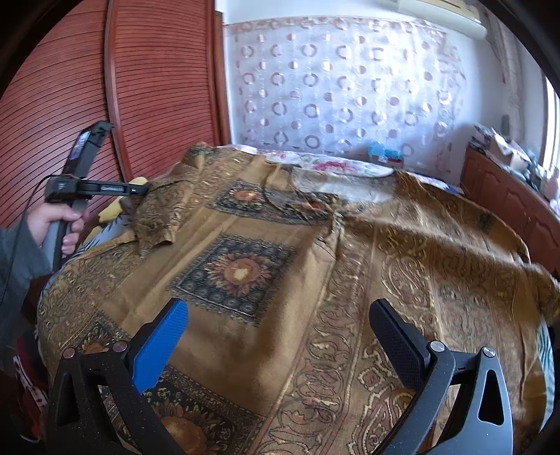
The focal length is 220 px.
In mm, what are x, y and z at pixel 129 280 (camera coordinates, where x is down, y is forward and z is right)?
(35, 160, -133)

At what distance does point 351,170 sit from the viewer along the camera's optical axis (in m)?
1.028

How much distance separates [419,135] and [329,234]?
191.4 centimetres

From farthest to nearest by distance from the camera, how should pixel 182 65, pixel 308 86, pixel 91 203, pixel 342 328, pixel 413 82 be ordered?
pixel 308 86, pixel 413 82, pixel 182 65, pixel 91 203, pixel 342 328

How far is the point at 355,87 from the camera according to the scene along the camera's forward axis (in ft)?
4.744

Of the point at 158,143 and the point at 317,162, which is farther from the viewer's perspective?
the point at 317,162

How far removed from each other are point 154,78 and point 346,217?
1137 millimetres

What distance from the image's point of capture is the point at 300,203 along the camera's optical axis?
0.225m

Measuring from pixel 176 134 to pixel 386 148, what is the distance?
1632 millimetres

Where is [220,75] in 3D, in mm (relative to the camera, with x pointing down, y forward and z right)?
(-1086, 1101, -383)

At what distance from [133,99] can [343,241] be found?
1061 mm

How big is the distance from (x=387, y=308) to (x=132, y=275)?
199 millimetres

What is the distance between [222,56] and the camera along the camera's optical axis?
3.430 ft

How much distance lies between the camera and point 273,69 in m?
1.592

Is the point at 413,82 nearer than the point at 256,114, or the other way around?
the point at 413,82

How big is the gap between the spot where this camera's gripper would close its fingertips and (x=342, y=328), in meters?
0.040

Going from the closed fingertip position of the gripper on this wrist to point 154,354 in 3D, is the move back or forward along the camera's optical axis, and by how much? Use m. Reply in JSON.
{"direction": "back", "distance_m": 0.060}

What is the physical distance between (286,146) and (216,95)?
39.87 inches

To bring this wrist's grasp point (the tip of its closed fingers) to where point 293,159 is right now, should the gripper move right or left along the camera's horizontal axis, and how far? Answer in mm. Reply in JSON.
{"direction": "right", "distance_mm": 81}

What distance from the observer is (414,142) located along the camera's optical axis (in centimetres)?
147.7

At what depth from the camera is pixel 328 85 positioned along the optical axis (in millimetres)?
1526

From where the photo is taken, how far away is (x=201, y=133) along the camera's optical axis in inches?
45.23

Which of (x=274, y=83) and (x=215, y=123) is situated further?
(x=274, y=83)

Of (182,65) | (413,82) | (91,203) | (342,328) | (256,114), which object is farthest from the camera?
(256,114)

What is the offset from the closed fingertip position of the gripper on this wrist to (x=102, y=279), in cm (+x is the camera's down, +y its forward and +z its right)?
(0.2, 3.6, -17.9)

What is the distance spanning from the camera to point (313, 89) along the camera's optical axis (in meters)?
1.594

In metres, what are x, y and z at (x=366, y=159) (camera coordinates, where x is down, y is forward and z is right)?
(-0.722, 1.737, 0.767)
